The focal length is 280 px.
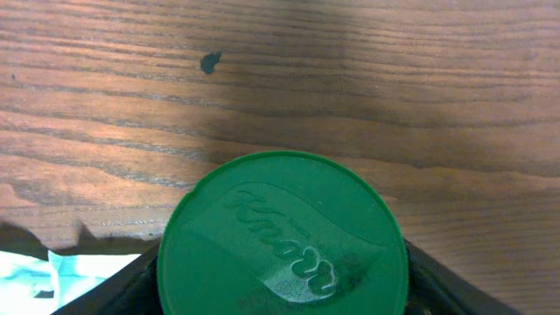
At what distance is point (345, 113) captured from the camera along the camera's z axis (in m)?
0.177

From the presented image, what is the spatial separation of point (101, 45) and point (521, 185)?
0.279 meters

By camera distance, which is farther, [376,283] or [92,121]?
[92,121]

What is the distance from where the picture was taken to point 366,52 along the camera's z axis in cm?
18.6

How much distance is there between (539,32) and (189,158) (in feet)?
0.870

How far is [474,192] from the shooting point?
18.2 centimetres

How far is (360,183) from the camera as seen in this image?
72 millimetres

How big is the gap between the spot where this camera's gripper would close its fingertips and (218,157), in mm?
82

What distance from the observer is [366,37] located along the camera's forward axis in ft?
0.616

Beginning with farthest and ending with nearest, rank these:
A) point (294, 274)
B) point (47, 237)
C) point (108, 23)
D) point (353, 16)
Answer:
point (353, 16), point (108, 23), point (47, 237), point (294, 274)

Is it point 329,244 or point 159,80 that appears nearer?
point 329,244

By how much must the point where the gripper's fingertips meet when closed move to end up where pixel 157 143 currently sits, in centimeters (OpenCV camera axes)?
(-6.7, -4.2, 6.4)

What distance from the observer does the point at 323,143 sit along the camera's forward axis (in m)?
0.172

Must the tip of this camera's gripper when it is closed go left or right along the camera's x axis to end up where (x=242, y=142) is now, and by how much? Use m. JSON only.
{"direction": "left", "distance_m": 0.020}

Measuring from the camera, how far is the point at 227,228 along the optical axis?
0.066 meters

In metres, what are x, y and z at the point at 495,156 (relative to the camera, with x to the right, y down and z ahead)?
(0.146, 0.000, 0.188)

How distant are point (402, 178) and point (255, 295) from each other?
143 millimetres

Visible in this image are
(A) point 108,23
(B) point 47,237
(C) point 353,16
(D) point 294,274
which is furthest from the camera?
(C) point 353,16

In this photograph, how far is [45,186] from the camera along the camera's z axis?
147 mm

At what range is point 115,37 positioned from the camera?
0.539ft

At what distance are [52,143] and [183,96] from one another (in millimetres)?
73

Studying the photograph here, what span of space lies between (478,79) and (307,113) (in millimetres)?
126

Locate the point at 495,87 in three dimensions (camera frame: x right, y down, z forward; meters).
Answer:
(0.152, -0.048, 0.196)

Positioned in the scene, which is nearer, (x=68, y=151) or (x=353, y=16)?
(x=68, y=151)

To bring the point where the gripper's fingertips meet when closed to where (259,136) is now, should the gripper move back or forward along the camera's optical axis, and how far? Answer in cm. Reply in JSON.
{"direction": "forward", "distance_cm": 7.3}

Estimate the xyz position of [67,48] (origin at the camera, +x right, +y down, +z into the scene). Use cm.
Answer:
(-11.9, -6.1, 15.9)

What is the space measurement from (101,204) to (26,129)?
5.6 cm
